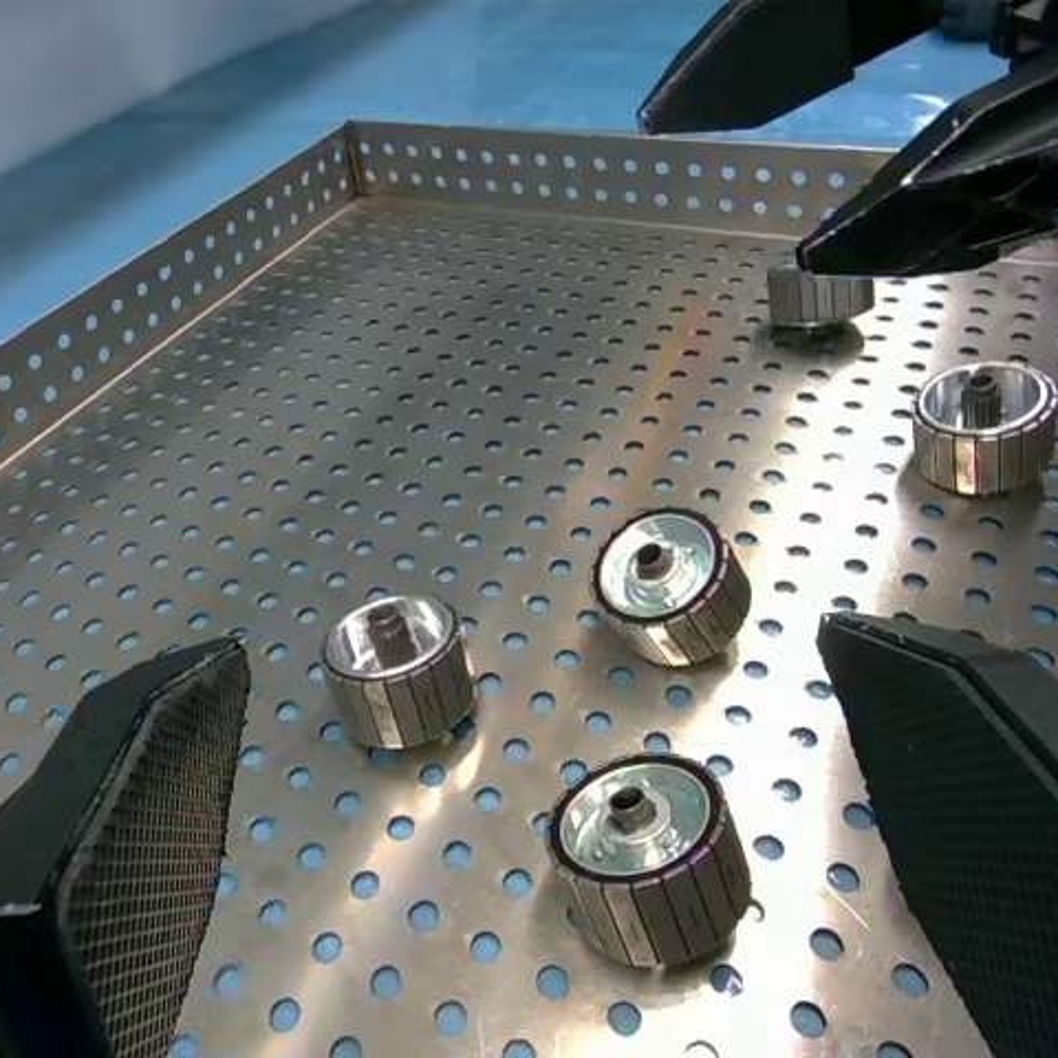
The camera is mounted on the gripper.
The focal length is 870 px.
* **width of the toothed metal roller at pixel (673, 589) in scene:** 3.4cm
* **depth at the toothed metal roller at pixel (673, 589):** 21.1cm
